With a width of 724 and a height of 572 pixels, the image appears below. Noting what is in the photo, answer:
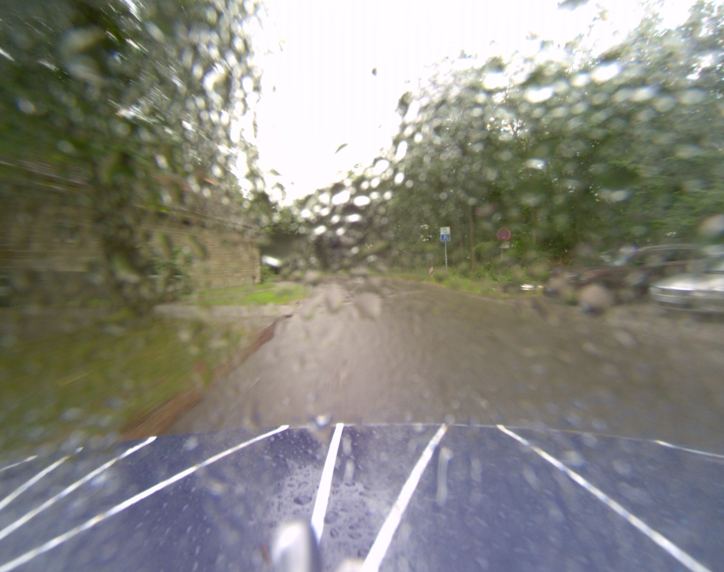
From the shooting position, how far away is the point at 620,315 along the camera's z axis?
9196 mm

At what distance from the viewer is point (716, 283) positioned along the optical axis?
739cm

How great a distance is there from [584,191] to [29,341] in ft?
125

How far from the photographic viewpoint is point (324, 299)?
16180mm

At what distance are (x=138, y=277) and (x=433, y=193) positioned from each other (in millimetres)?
23528

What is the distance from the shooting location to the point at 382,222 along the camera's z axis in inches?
1893

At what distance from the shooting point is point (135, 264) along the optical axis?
5975mm

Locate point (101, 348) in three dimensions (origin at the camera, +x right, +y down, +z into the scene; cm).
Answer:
(-445, 106, 507)

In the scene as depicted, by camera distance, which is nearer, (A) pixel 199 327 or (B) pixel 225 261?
(A) pixel 199 327

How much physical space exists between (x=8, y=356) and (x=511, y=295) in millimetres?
15677

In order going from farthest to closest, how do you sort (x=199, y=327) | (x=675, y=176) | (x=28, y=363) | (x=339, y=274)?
(x=339, y=274)
(x=675, y=176)
(x=199, y=327)
(x=28, y=363)

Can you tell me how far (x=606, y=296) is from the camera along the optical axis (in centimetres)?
974

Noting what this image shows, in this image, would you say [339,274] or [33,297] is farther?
[339,274]

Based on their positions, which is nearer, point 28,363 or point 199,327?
point 28,363

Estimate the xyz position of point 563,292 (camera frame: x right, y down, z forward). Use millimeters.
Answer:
(6258, 183, 10342)

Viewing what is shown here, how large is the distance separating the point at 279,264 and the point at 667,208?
178 feet

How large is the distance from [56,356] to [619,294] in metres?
13.2

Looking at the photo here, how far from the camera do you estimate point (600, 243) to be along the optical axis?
59.4 feet

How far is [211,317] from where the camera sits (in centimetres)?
1005

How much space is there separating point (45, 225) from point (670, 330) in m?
18.2

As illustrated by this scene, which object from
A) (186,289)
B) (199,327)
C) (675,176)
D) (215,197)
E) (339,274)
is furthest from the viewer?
(339,274)

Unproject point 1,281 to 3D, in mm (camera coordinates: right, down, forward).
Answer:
(-10954, -139, 8685)

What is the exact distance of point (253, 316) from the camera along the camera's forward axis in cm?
1054
